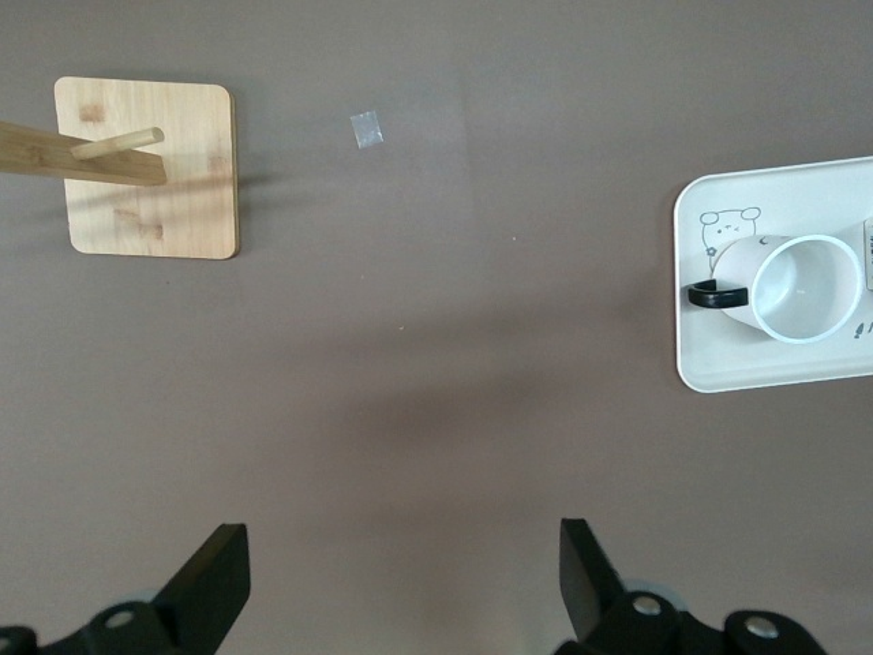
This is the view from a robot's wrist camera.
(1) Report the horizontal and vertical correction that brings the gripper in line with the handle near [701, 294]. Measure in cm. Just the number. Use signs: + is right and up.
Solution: +24.6, +7.0
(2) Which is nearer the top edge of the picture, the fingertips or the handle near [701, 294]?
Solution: the handle near [701, 294]
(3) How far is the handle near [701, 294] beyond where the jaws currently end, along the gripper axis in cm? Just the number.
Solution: 31.9
